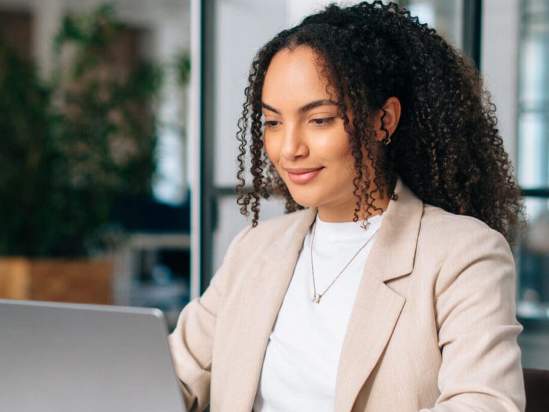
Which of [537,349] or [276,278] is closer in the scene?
[276,278]

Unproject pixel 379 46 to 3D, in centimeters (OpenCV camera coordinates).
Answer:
(17, -26, 166)

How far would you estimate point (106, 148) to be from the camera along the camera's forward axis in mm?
6739

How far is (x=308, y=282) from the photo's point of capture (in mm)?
1705

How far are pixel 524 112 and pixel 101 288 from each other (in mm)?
4216

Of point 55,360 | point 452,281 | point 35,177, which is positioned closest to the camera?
point 55,360

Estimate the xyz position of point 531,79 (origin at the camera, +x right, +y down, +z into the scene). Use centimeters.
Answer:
(79, -39, 308)

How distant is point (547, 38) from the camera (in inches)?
119

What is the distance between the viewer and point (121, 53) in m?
12.7

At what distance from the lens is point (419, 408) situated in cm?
148

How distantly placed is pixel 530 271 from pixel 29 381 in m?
2.33

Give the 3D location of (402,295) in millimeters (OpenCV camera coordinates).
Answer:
(198, 138, 1517)

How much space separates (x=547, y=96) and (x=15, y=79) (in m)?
4.41

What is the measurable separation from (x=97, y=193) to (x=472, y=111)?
526 centimetres

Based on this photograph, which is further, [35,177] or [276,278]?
[35,177]

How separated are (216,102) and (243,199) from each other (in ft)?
5.49

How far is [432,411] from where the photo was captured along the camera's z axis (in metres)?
1.27

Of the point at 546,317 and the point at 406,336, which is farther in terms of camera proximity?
the point at 546,317

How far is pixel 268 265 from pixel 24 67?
17.5 feet

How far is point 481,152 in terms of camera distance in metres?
1.72

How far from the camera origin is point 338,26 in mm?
1678

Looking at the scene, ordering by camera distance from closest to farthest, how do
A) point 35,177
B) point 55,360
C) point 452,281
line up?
point 55,360 < point 452,281 < point 35,177

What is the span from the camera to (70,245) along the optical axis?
672 centimetres
